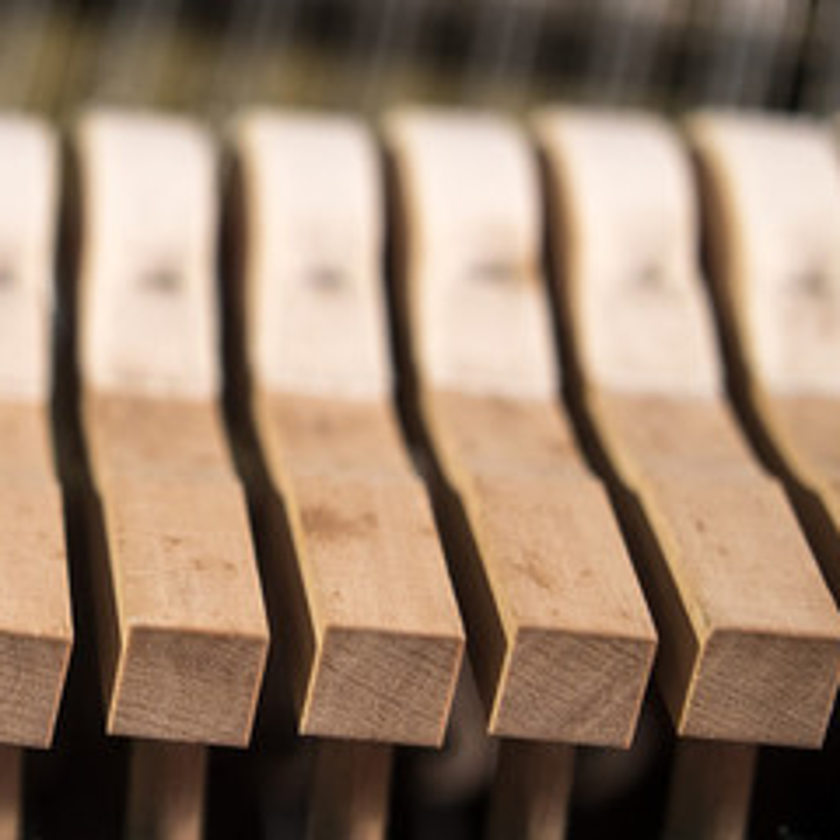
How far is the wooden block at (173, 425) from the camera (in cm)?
33.8
